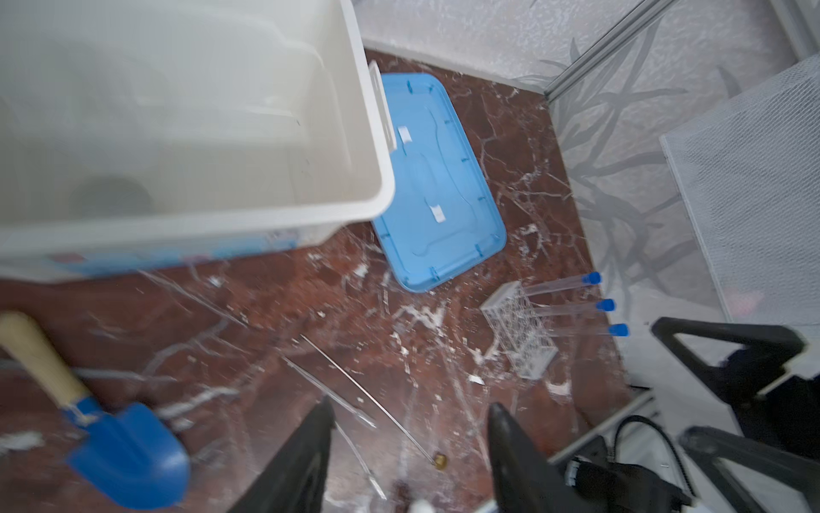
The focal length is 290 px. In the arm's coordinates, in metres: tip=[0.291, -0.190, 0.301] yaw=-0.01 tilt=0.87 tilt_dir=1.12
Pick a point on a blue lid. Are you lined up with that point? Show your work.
Blue lid: at (440, 228)
Spot straight below the gripper: (293, 372)
Error right in the image: about 0.208 m
Error up in the image: about 0.204 m
Image right, in the arm's axes = (cos(yaw), sin(yaw)) = (cos(-0.01), sin(-0.01)) = (1.000, -0.010)
Image up, in the arm's axes = (-sin(yaw), cos(yaw)) = (0.010, 1.000)
Move = error right * image right + error up * image up = 0.208 * (1.000, -0.010) + 0.204 * (0.010, 1.000) = (0.210, 0.202) m
New position = tip + move = (0.291, -0.190) + (0.210, 0.202) = (0.501, 0.012) m
Length of the move = sqrt(0.210^2 + 0.202^2) = 0.291 m
Lined up (within 0.02 m)? 0.291 >= 0.02, so no
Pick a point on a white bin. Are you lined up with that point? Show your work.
White bin: at (192, 127)
Spot straight below the gripper: (293, 372)
Error right in the image: about -0.146 m
Error up in the image: about 0.266 m
Image right, in the arm's axes = (cos(yaw), sin(yaw)) = (cos(-0.01), sin(-0.01)) = (1.000, -0.010)
Image up, in the arm's axes = (-sin(yaw), cos(yaw)) = (0.010, 1.000)
Move = error right * image right + error up * image up = -0.146 * (1.000, -0.010) + 0.266 * (0.010, 1.000) = (-0.143, 0.267) m
New position = tip + move = (0.291, -0.190) + (-0.143, 0.267) = (0.148, 0.077) m
Length of the move = sqrt((-0.143)^2 + 0.267^2) = 0.303 m
Lined up (within 0.02 m)? 0.303 >= 0.02, so no
